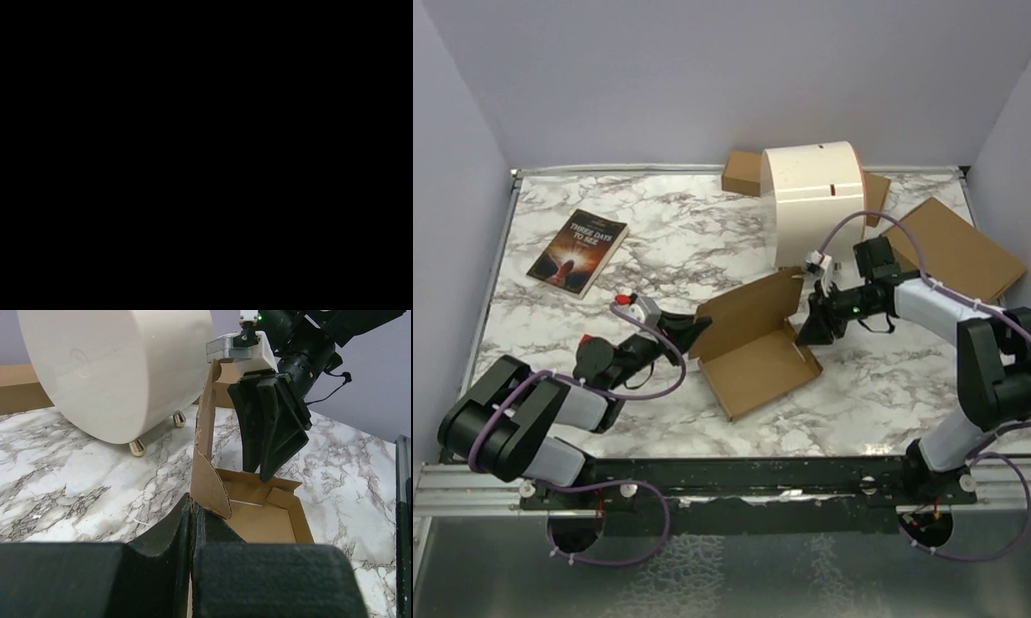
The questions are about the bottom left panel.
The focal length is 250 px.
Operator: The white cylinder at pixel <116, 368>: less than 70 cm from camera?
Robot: yes
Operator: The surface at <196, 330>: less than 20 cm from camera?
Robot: no
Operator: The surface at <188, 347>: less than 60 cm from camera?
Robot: yes
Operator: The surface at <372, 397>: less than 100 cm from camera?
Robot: yes
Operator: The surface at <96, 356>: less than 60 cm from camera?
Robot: yes
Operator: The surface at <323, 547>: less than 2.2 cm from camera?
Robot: no
